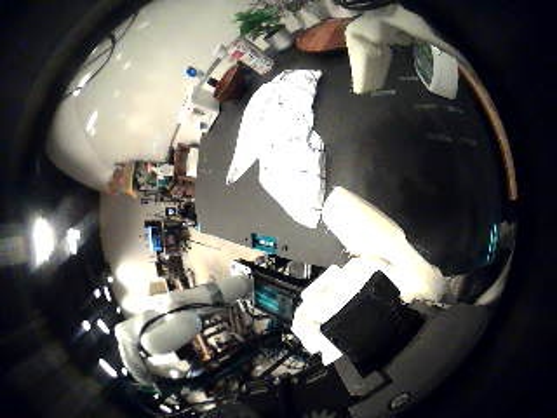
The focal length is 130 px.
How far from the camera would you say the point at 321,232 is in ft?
0.735

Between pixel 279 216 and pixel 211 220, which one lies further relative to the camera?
pixel 211 220

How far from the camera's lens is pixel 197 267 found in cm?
288.6

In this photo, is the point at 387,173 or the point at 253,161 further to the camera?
the point at 253,161

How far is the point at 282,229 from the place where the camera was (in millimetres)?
278

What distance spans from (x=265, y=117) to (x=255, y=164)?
124mm

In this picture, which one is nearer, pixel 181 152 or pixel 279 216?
pixel 279 216

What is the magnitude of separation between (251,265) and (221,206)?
0.832 ft

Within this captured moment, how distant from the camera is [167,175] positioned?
3.402 feet

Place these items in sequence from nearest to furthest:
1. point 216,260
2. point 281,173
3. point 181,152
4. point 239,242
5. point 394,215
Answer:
point 394,215, point 281,173, point 239,242, point 181,152, point 216,260

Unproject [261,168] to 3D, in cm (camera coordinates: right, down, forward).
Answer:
(-3.8, -9.0, 30.8)

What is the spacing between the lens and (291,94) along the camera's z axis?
0.766 ft

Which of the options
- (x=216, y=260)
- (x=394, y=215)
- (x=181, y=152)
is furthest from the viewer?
(x=216, y=260)

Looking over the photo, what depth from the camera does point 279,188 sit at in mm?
269

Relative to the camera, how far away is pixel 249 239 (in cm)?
34.8

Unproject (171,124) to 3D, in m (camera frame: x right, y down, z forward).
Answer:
(-0.998, -0.761, 0.879)

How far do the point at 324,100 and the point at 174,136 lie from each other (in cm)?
154.5

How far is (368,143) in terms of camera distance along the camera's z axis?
6.90 inches

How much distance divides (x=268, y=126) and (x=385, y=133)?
0.779 feet

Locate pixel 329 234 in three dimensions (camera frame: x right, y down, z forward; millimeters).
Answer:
(89, 49, 214)

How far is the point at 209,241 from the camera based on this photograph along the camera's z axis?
2.374 metres

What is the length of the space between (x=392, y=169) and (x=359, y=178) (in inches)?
2.16

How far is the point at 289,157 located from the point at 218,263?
97.88 inches
